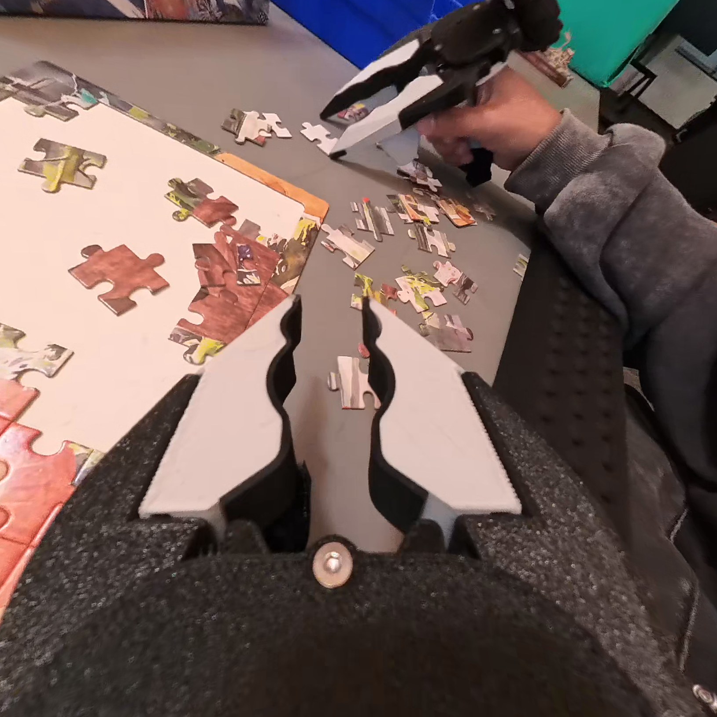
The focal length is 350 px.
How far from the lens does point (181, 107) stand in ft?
0.827

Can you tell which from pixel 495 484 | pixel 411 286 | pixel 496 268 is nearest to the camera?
pixel 495 484

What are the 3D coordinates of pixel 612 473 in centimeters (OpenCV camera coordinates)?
(15.3, 6.8, 23.1)

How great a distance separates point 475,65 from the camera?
10.15 inches

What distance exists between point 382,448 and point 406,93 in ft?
1.011

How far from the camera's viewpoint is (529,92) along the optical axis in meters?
0.302

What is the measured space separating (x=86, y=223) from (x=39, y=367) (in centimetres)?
8.7

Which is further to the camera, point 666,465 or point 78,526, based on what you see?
point 666,465

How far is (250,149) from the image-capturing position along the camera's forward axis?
264 millimetres

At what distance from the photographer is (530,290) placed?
1.027 feet

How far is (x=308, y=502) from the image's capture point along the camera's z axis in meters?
0.165

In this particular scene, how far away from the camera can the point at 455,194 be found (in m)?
0.366

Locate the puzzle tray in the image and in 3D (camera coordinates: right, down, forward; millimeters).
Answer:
(171, 168), at (-125, -127, 220)

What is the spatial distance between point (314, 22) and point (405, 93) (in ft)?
0.862

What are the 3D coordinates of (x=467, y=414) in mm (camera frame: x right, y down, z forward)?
(25, 12, 85)

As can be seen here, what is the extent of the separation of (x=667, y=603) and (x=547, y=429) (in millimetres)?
162

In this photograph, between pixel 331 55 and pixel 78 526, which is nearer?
pixel 78 526

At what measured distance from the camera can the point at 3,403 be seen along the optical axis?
0.429ft
